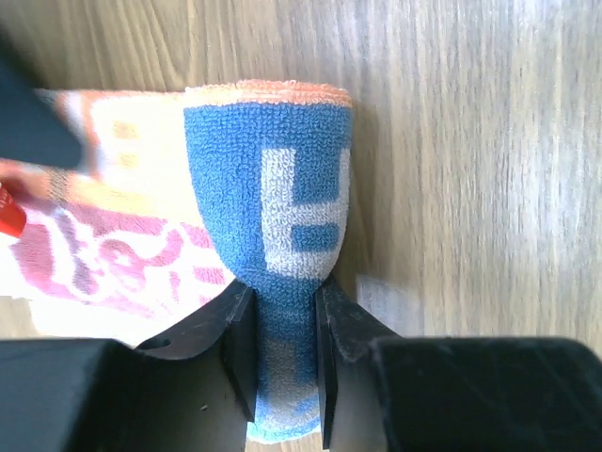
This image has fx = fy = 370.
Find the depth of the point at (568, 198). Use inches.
Somewhere near 4.9 inches.
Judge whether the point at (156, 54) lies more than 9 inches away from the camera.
No
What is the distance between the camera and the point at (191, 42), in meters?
That's 0.146 meters.
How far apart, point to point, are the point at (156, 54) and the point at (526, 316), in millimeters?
Approximately 181 millimeters.
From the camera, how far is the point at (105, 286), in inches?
Close to 7.8 inches.
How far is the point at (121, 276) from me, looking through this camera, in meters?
I'd estimate 0.192 meters.
